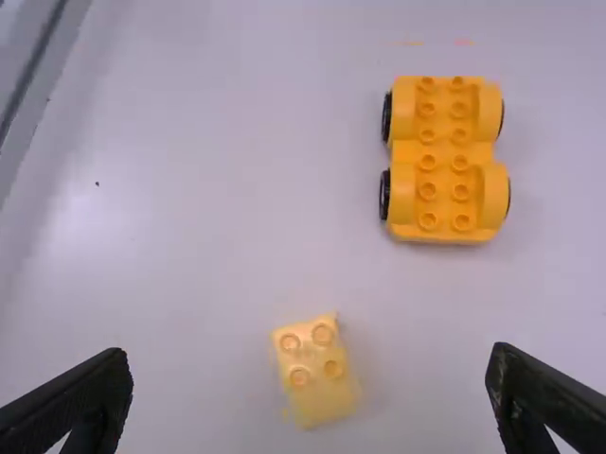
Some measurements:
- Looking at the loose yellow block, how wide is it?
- About 3.1cm across.
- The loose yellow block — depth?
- Looks like 16.9cm.
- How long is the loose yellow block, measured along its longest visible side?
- close to 4.7cm
